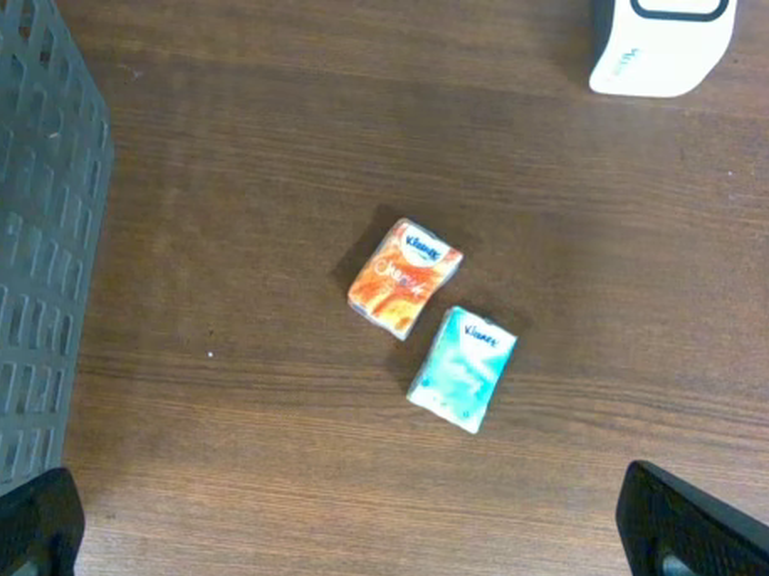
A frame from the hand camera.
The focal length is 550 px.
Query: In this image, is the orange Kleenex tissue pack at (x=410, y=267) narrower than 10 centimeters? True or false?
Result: True.
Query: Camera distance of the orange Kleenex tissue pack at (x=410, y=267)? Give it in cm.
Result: Approximately 39.8 centimeters.
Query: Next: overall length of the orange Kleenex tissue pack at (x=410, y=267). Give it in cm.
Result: Approximately 8.0 centimeters.
